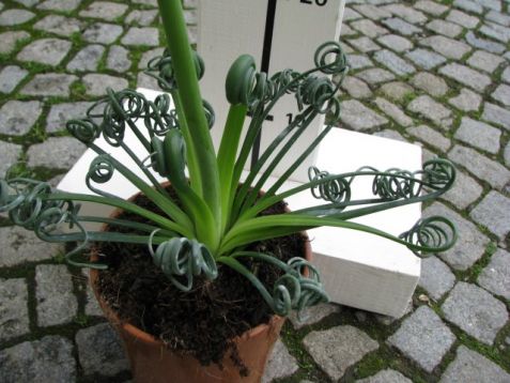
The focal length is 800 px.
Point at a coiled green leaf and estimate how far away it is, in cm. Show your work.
Location: (183, 260)
Edges: (149, 248), (217, 273)
Span in the image = √((217 - 149)² + (273 - 248)²) = 72 px
Actual span ≈ 4.2 cm
Distance from the camera = focal length · actual span / span in the image = 800 · 4.2 / 72 = 46.7 cm
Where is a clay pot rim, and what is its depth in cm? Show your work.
Location: (151, 337)
Edges: (93, 290), (307, 273)
Span in the image = √((307 - 93)² + (290 - 273)²) = 215 px
Actual span ≈ 14.3 cm
Distance from the camera = focal length · actual span / span in the image = 800 · 14.3 / 215 = 53.2 cm
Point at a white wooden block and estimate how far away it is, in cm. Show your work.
Location: (330, 246)
Edges: (87, 150), (417, 259)
Span in the image = √((417 - 87)² + (259 - 150)²) = 348 px
Actual span ≈ 31.2 cm
Distance from the camera = focal length · actual span / span in the image = 800 · 31.2 / 348 = 71.7 cm
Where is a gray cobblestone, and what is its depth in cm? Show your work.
Location: (475, 311)
Edges: (450, 294), (499, 328)
Span in the image = √((499 - 450)² + (328 - 294)²) = 60 px
Actual span ≈ 5.7 cm
Distance from the camera = focal length · actual span / span in the image = 800 · 5.7 / 60 = 76.0 cm
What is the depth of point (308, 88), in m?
0.550
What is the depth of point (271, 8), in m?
0.676
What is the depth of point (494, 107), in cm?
103.2
